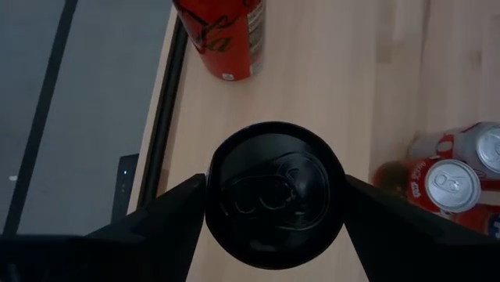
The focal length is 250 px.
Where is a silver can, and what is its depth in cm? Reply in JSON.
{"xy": [451, 179], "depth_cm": 26.7}
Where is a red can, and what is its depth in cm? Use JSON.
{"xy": [223, 23], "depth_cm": 17.0}
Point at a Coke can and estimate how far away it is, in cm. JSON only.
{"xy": [434, 181], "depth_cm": 26.8}
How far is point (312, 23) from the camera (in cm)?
27.1
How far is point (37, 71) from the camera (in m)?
1.35
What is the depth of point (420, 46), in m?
0.41
